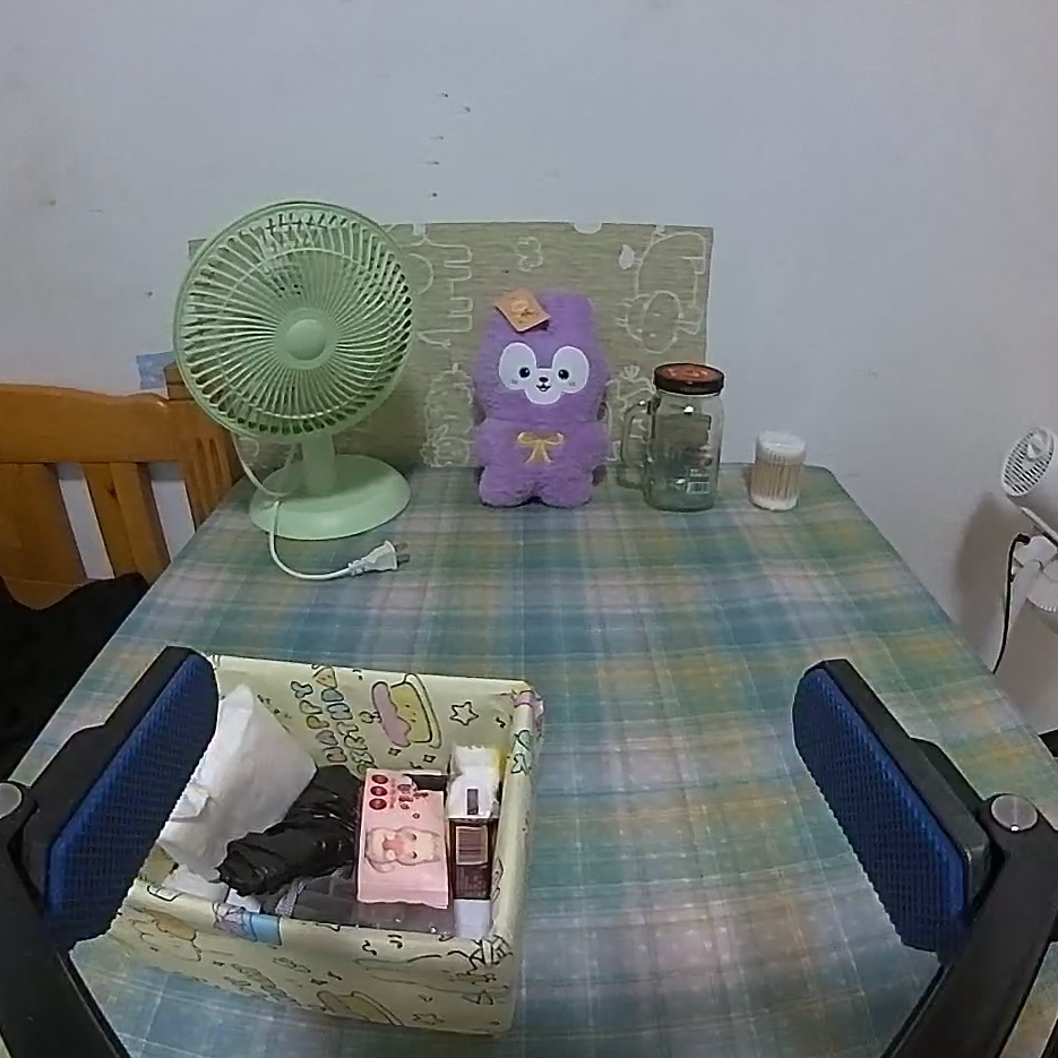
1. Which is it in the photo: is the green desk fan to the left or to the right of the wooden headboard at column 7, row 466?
right
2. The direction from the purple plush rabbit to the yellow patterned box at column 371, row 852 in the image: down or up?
down
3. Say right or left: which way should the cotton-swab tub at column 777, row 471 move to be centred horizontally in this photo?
left
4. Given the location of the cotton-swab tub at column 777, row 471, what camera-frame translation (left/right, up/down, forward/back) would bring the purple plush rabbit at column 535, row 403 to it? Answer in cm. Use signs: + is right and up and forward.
(25.2, -6.8, -0.7)
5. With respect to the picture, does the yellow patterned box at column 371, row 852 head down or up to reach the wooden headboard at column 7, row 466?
up
